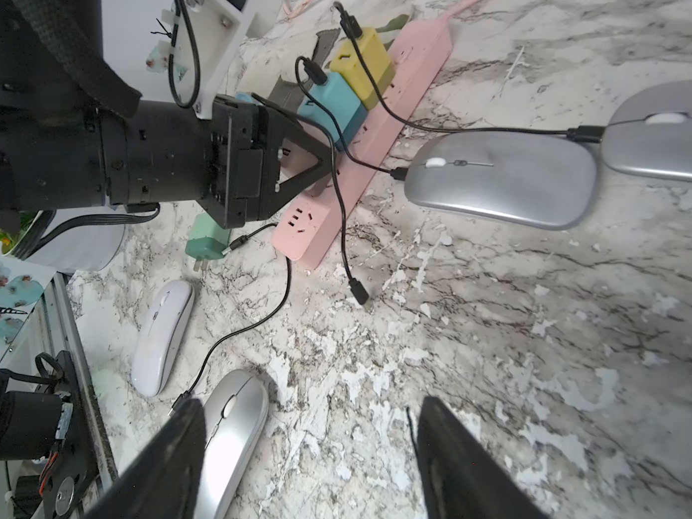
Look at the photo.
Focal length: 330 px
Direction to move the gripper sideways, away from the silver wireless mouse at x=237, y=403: right.
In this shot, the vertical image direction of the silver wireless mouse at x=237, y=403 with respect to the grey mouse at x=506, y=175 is down.
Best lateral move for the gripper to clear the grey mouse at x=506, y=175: left.
